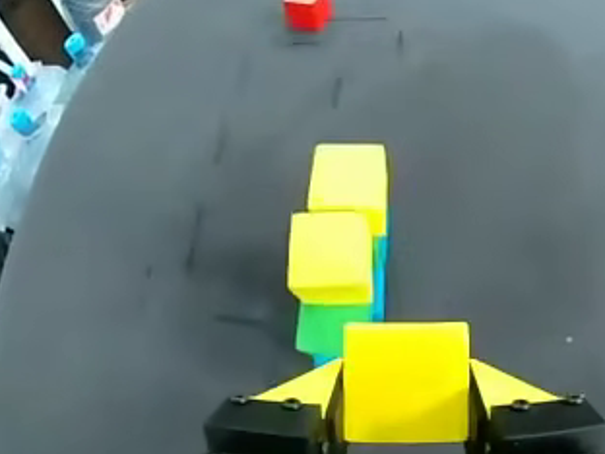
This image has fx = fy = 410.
Between the spot at column 534, row 0 and the spot at column 111, row 375, the one more in the foreground is the spot at column 111, row 375.
The spot at column 127, row 251 is at a depth of 11.2 in.
The distance from the camera to the spot at column 154, row 288 comes out to 10.5 in.
The distance from the camera to the spot at column 435, row 350 comes out to 3.8 in.
Of the spot at column 121, row 10 and the spot at column 286, row 330, the one with the larger depth is the spot at column 121, row 10.
